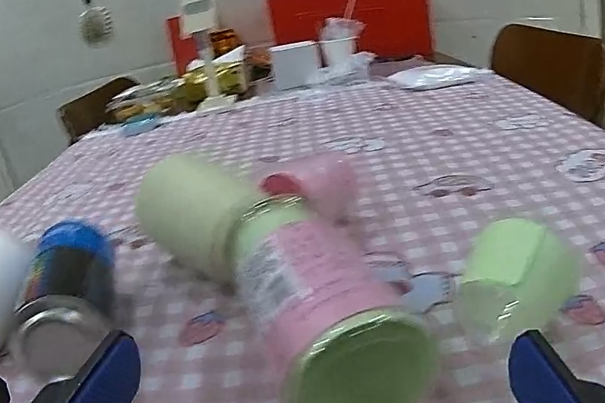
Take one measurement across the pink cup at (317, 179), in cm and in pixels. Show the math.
Actual size ≈ 6.3 cm
Edges: (282, 163), (356, 196)
Size in the image = √((356 - 282)² + (196 - 163)²) = 81 px
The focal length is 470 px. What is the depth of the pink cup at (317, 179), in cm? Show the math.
Distance = focal length · actual size / size in the image = 470 · 6.3 / 81 = 36.6 cm
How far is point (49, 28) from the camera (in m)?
1.226
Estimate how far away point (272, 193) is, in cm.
33.8
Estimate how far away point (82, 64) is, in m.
1.288
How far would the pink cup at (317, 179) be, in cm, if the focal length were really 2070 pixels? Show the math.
Distance = focal length · actual size / size in the image = 2070 · 6.3 / 81 = 161.0 cm
